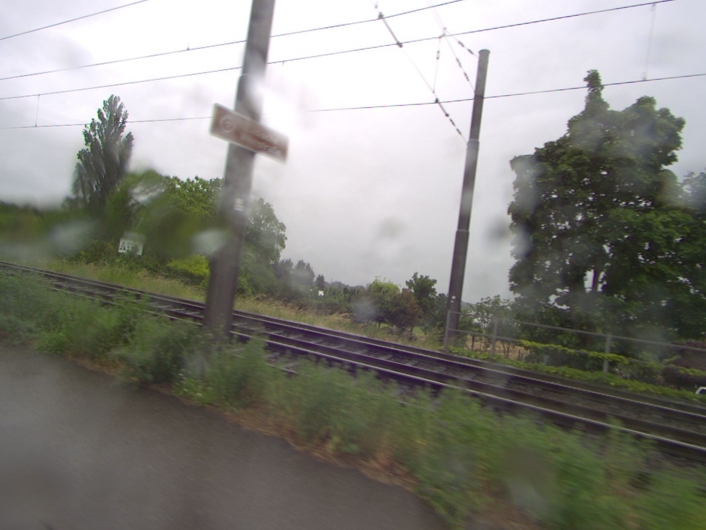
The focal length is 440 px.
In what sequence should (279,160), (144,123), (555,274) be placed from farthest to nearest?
(555,274) → (279,160) → (144,123)

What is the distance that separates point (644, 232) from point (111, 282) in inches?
765

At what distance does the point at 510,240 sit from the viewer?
42.8 ft

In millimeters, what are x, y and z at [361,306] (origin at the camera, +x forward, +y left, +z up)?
(32998, -611, -3029)

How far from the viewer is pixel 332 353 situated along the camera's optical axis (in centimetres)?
968

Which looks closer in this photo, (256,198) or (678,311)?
(678,311)

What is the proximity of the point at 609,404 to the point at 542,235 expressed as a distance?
5254mm

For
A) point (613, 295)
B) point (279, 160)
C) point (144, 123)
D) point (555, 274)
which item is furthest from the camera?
point (555, 274)

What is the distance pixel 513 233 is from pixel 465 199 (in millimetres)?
1909

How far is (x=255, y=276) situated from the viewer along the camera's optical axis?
60833 mm

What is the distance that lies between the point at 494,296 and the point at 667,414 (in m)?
25.0

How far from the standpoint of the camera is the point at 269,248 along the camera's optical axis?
6530cm

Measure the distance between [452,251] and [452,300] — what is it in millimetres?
1370

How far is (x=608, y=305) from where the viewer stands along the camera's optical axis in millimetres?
11733

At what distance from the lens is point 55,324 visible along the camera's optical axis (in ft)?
19.2

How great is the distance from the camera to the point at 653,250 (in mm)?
11683

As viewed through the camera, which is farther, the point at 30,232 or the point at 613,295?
the point at 30,232

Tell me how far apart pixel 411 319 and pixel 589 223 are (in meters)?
20.0

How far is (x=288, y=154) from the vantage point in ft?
17.0

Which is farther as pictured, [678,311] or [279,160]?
[678,311]

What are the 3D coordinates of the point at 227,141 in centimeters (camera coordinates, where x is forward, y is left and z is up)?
(462, 134, 126)

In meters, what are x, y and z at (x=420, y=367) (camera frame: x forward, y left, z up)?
(9.67, -1.50, -2.20)

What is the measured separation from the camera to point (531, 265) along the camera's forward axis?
41.5 ft
